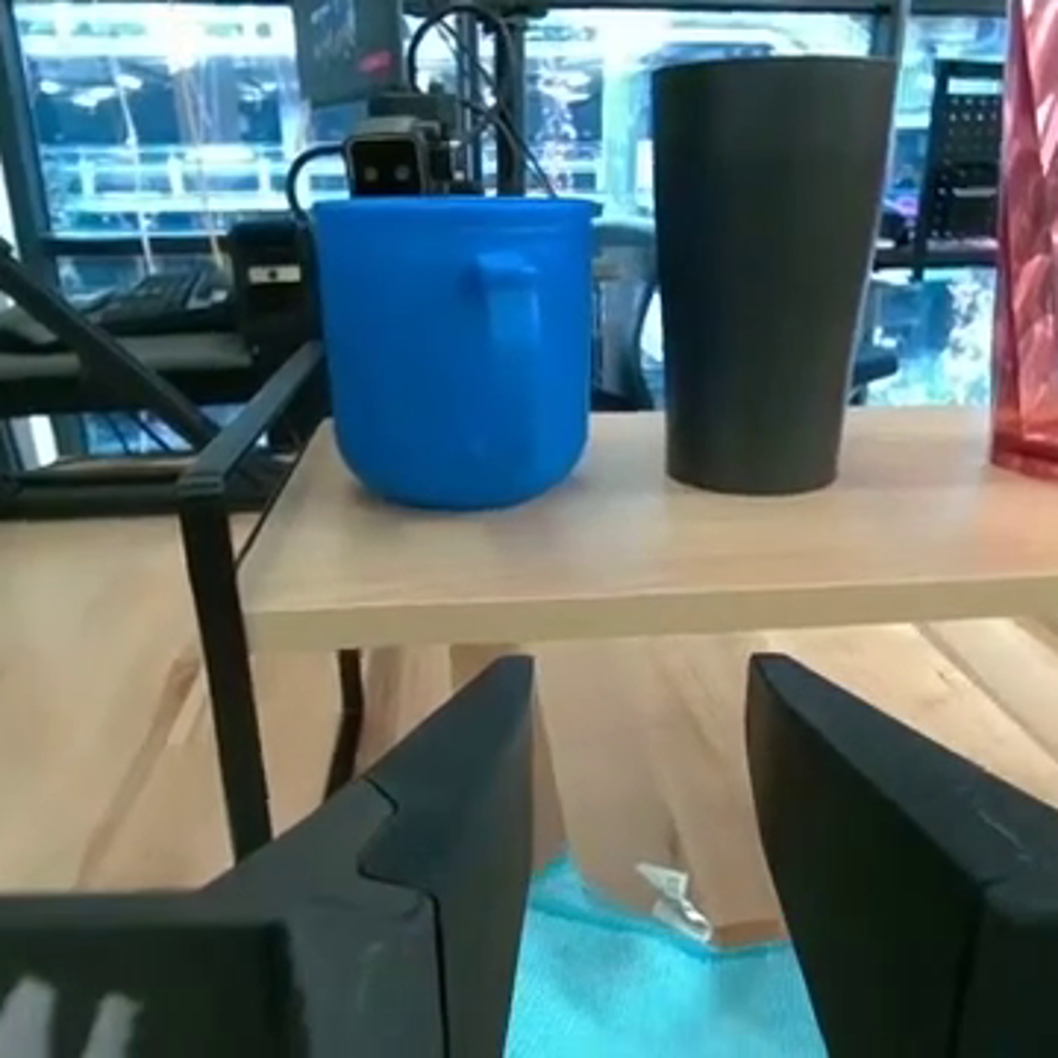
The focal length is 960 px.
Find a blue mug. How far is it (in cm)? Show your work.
Location: (456, 274)
Edges: (454, 198), (454, 509)
Size in the image = 509 − 198 = 311 px
Physical size ≈ 9.0 cm
Distance from the camera = focal length × physical size / size in the image = 960 × 9.0 / 311 = 27.8 cm
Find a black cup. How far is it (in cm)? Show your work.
Location: (768, 121)
Edges: (774, 60), (774, 492)
Size in the image = 492 − 60 = 432 px
Physical size ≈ 12.8 cm
Distance from the camera = focal length × physical size / size in the image = 960 × 12.8 / 432 = 28.4 cm
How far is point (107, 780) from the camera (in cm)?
41.6
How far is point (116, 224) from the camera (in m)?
3.597
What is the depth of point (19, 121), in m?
3.401
